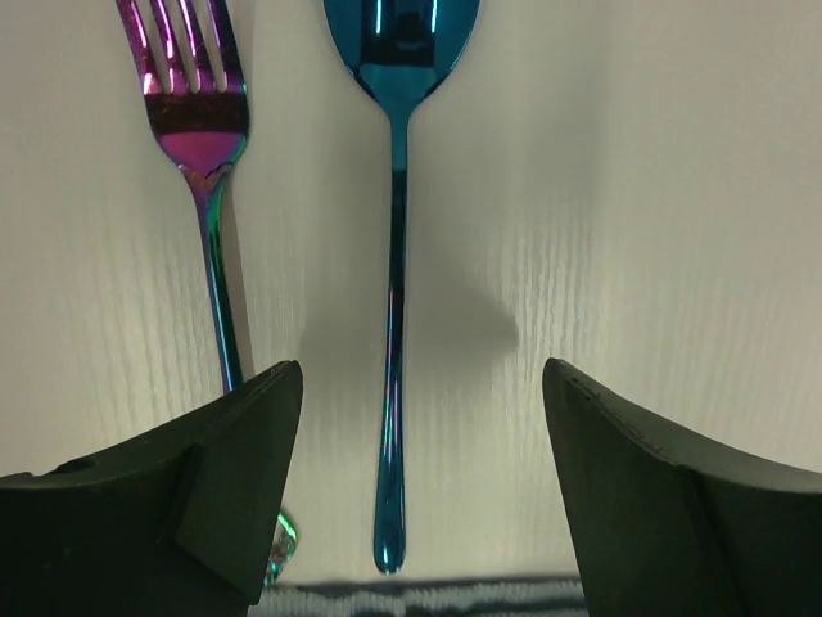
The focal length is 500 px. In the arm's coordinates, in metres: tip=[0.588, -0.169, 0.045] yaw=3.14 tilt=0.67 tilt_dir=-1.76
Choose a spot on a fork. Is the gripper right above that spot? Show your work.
Fork: at (198, 118)
Where the gripper would land: (416, 364)
Offset right in the image: about -0.057 m
Offset up in the image: about 0.072 m
Image right, in the arm's axes = (cos(yaw), sin(yaw)) = (cos(3.14), sin(3.14)) = (-1.000, 0.002)
Image up, in the arm's axes = (-sin(yaw), cos(yaw)) = (-0.002, -1.000)
Move = offset right * image right + offset up * image up = -0.057 * (-1.000, 0.002) + 0.072 * (-0.002, -1.000) = (0.057, -0.072) m
Goal = tip + move = (0.588, -0.169) + (0.057, -0.072) = (0.645, -0.241) m
Length of the move = sqrt(0.057^2 + (-0.072)^2) = 0.092 m
Lined up (within 0.02 m)? 0.092 >= 0.02, so no
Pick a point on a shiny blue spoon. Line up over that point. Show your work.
Shiny blue spoon: at (401, 45)
Where the gripper would land: (416, 364)
Offset right in the image: about -0.004 m
Offset up in the image: about 0.089 m
Image right, in the arm's axes = (cos(yaw), sin(yaw)) = (cos(3.14), sin(3.14)) = (-1.000, 0.002)
Image up, in the arm's axes = (-sin(yaw), cos(yaw)) = (-0.002, -1.000)
Move = offset right * image right + offset up * image up = -0.004 * (-1.000, 0.002) + 0.089 * (-0.002, -1.000) = (0.004, -0.089) m
Goal = tip + move = (0.588, -0.169) + (0.004, -0.089) = (0.592, -0.258) m
Length of the move = sqrt(0.004^2 + (-0.089)^2) = 0.089 m
Lined up before moving (within 0.02 m)? 0.089 >= 0.02, so no
